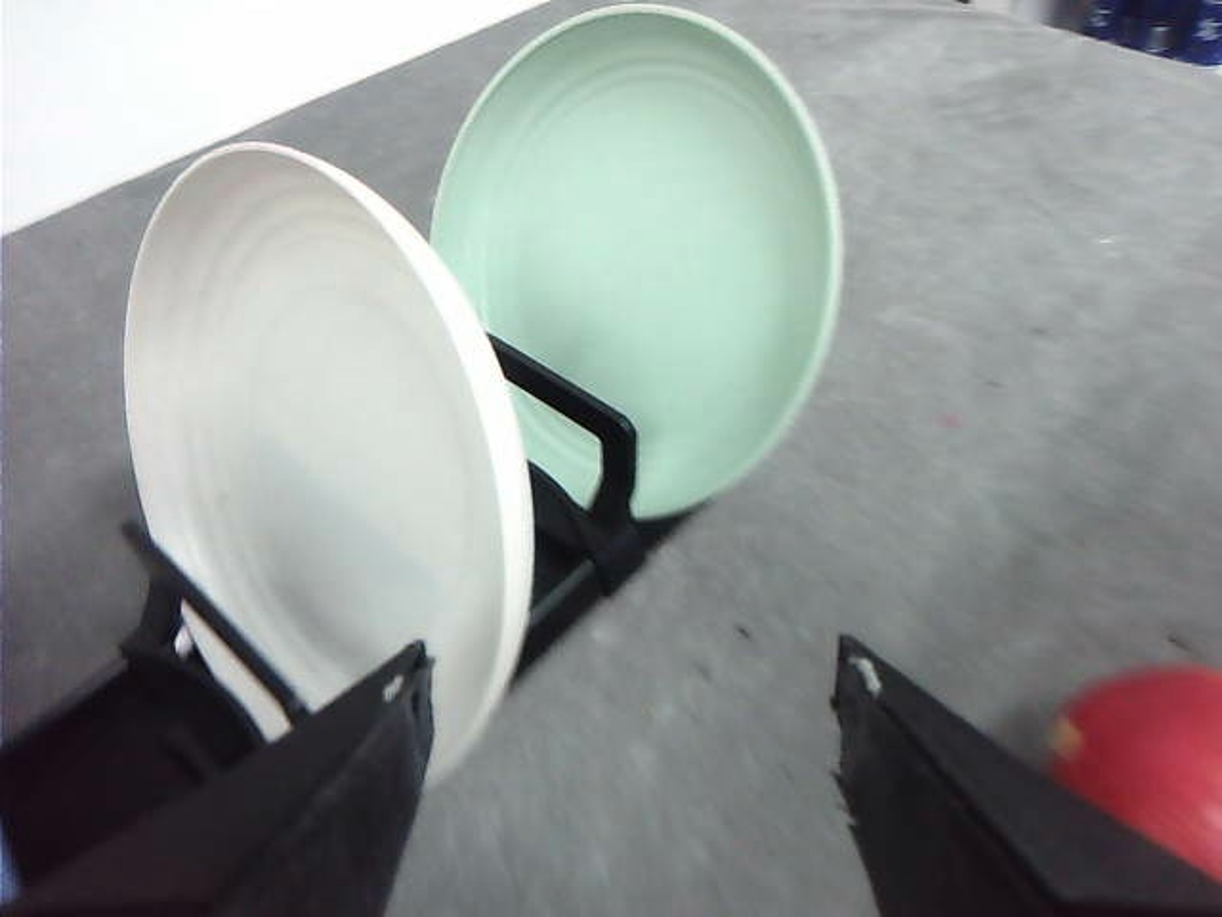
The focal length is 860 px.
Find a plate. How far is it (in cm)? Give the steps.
Location: (638, 214)
Edges: (518, 53), (797, 407)
Size in pixels = √((797 − 518)² + (407 − 53)²) = 451 px
Real size ≈ 18.7 cm
Depth = focal length × real size ÷ size in pixels = 860 × 18.7 ÷ 451 = 35.7 cm
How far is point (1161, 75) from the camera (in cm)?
68.0
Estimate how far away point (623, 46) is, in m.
0.348
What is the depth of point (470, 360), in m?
0.231
